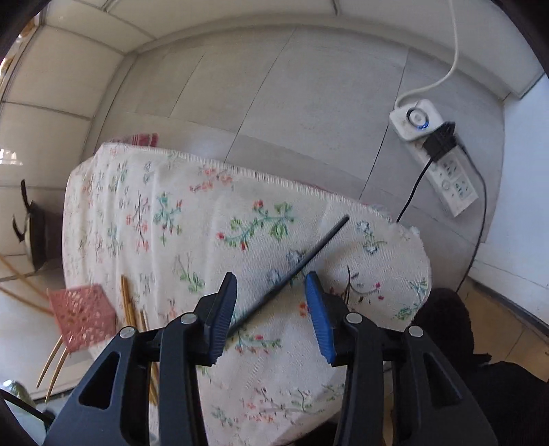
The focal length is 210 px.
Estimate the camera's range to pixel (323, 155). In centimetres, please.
37.3 cm.

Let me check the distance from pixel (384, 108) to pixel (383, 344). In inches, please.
About 16.3 in apart.

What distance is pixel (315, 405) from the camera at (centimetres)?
About 11.5 cm from the camera.

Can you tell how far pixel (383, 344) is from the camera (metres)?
Maybe 0.064 m.

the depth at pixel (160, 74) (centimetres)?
Depth: 59.4 cm.

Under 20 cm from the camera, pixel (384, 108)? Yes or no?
no

